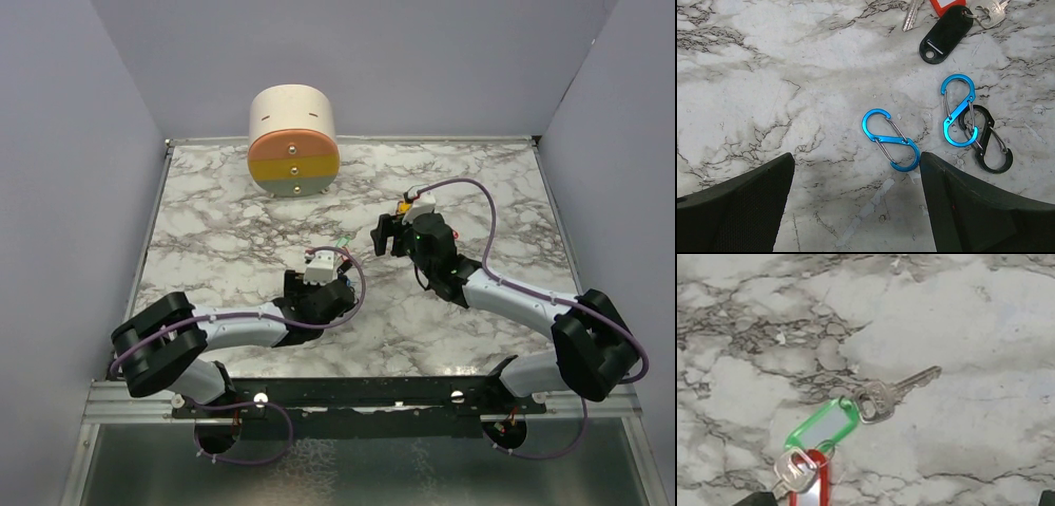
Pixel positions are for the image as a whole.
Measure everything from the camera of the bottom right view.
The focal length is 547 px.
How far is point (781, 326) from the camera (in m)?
0.343
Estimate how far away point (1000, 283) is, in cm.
32.5
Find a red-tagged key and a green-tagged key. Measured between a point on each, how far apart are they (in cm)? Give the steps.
Red-tagged key: at (812, 495), depth ≈ 29.8 cm
Green-tagged key: at (823, 429), depth ≈ 31.4 cm
Gap across the image ≈ 3.7 cm
Depth gap = 31.4 - 29.8 = 1.6 cm
Distance = √(gap across the image² + depth gap²) = √(3.7² + 1.6²) = 4.0 cm
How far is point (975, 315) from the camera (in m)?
0.321
